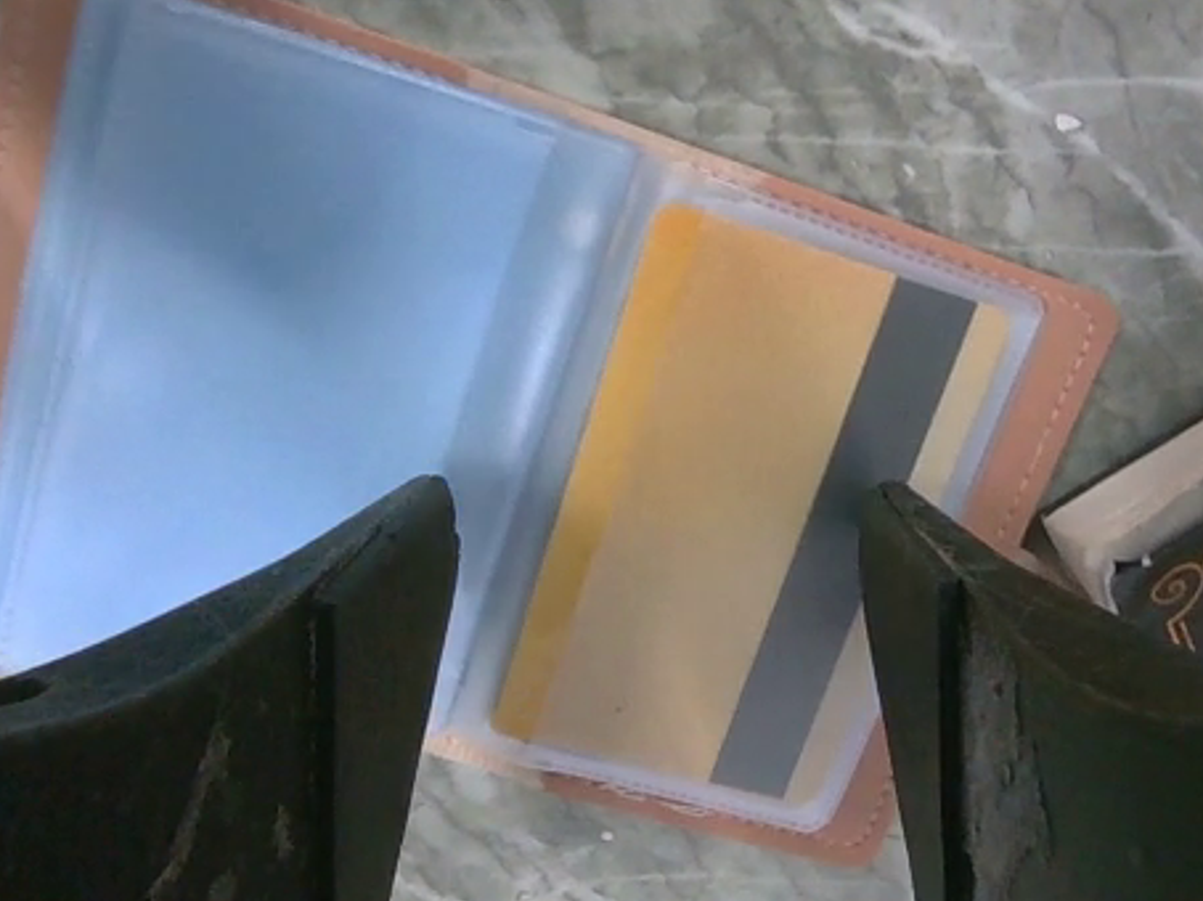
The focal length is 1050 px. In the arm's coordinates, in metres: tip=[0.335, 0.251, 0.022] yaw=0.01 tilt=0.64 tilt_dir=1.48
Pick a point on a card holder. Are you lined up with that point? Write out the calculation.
Card holder: at (284, 261)
Going straight down, the gripper lands at: (670, 464)
Offset right in the image ≈ -0.054 m
Offset up in the image ≈ 0.033 m
Image right, in the arm's axes = (cos(yaw), sin(yaw)) = (cos(0.01), sin(0.01)) = (1.000, 0.010)
Image up, in the arm's axes = (-sin(yaw), cos(yaw)) = (-0.010, 1.000)
Move = offset right × image right + offset up × image up = -0.054 × (1.000, 0.010) + 0.033 × (-0.010, 1.000) = (-0.054, 0.032) m
Target = tip + move = (0.335, 0.251) + (-0.054, 0.032) = (0.281, 0.283) m
Distance to move = √((-0.054)² + 0.032²) = 0.063 m
Lined up (within 0.02 m)? 0.063 ≥ 0.02, so no
